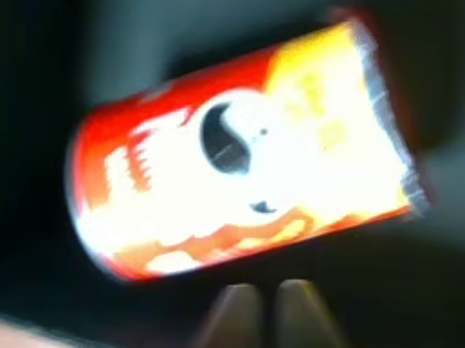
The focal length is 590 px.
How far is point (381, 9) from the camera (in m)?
0.220
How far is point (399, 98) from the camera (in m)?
0.219
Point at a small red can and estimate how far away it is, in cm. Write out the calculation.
Pixel: (249, 159)
Endpoints: (204, 71), (262, 251)
Apparent span = √((262 - 204)² + (251 - 71)²) = 189 px
Real span ≈ 5.7 cm
Distance from the camera = focal length × real span / apparent span = 590 × 5.7 / 189 = 17.8 cm
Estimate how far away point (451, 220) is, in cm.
22.1
